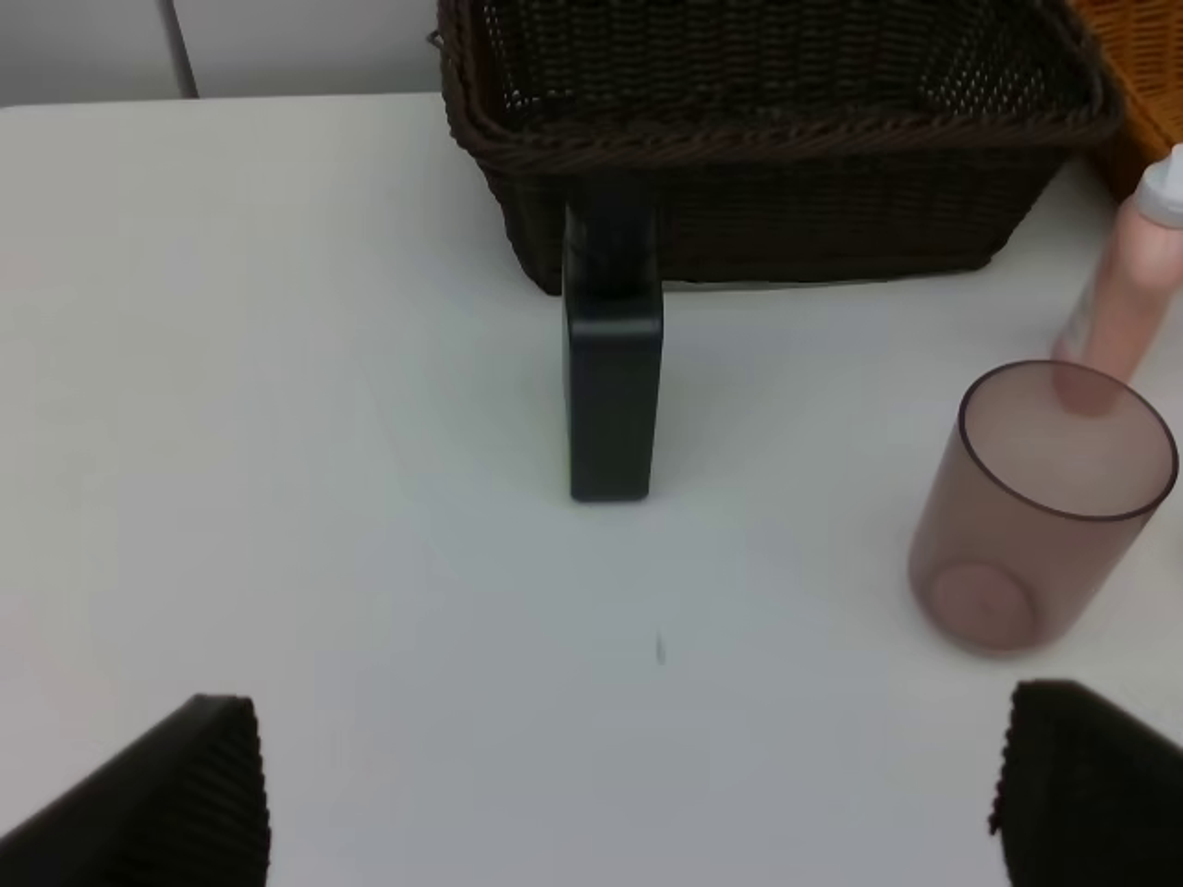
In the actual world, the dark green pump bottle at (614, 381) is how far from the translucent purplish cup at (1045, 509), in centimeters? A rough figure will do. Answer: The distance from the dark green pump bottle at (614, 381) to the translucent purplish cup at (1045, 509) is 15 cm.
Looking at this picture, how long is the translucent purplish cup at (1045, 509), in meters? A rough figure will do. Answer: At full length, the translucent purplish cup at (1045, 509) measures close to 0.11 m.
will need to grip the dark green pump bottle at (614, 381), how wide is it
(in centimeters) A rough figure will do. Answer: The real-world width of the dark green pump bottle at (614, 381) is close to 3 cm.
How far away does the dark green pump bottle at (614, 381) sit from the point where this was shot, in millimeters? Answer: The dark green pump bottle at (614, 381) appears at a camera distance of 403 mm.
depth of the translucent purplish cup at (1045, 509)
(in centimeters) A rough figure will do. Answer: From the viewpoint of this photo, the translucent purplish cup at (1045, 509) is 35 cm away.
